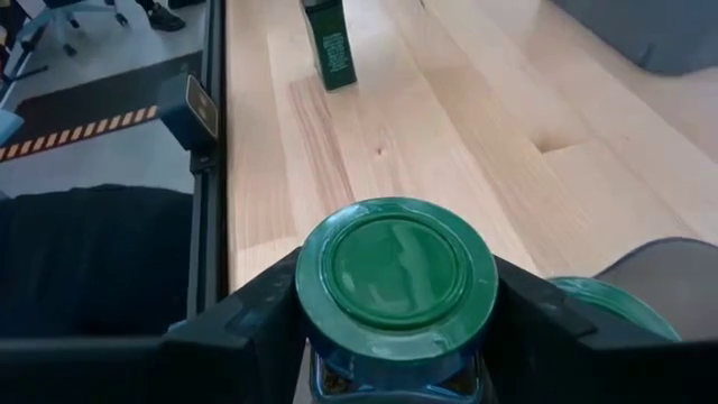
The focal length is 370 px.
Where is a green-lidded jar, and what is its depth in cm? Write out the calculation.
Pixel: (397, 278)
Endpoints: (297, 292), (497, 292)
Apparent span = 497 − 297 = 200 px
True span ≈ 4.1 cm
Depth = focal length × true span ÷ apparent span = 370 × 4.1 ÷ 200 = 7.6 cm
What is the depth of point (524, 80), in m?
0.305
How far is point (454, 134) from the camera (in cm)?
28.4
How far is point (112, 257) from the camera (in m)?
0.481
